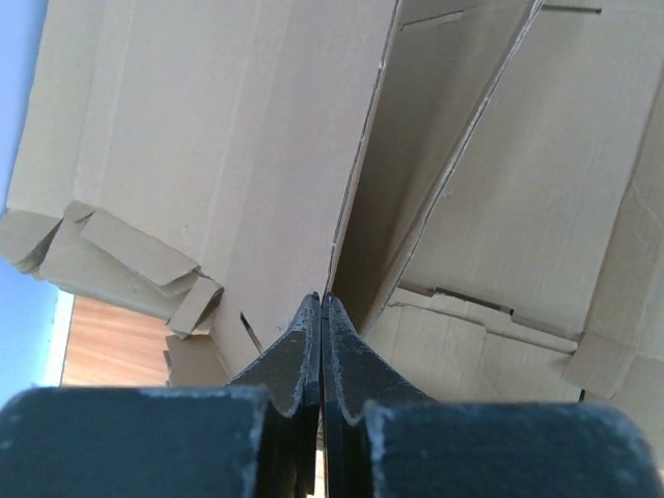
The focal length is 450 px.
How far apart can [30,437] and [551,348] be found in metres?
0.281

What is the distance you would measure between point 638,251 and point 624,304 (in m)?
0.031

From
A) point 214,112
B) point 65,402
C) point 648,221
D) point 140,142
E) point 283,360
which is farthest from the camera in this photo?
point 140,142

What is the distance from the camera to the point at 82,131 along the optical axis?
393mm

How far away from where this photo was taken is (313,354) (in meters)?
0.097

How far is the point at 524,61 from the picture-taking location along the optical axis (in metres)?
0.283

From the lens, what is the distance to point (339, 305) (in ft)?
0.436

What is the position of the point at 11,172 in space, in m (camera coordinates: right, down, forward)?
(-0.292, -0.070, 0.402)

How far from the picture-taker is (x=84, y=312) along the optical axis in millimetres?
399

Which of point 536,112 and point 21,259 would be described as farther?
point 21,259

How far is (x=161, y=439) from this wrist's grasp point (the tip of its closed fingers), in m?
0.118

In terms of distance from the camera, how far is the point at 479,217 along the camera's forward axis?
0.283m

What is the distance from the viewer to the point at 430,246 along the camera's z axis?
29.0 centimetres

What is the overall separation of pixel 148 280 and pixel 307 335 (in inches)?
10.42

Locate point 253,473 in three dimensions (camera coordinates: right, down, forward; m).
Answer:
(-0.005, 0.015, 0.030)

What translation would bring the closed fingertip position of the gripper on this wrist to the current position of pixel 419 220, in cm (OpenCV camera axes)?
(4.1, -3.1, 4.8)

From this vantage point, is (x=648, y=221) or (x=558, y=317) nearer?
(x=648, y=221)

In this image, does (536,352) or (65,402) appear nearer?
(65,402)

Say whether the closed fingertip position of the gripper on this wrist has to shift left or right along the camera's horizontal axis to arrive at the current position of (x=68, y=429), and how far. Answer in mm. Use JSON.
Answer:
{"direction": "left", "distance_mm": 16}

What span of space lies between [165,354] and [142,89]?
21.8 centimetres

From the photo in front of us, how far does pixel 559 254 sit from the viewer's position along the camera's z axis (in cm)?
27.2

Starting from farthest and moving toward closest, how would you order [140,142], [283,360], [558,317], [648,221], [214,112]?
[140,142]
[214,112]
[558,317]
[648,221]
[283,360]

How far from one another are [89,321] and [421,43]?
0.354m

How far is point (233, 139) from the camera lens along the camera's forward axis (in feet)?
1.088

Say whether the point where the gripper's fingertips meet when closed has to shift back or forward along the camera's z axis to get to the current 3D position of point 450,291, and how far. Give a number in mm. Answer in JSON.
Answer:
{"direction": "forward", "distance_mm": 135}

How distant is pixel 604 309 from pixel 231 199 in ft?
0.829

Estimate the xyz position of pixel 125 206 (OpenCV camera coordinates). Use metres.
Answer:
(-0.173, -0.035, 0.372)
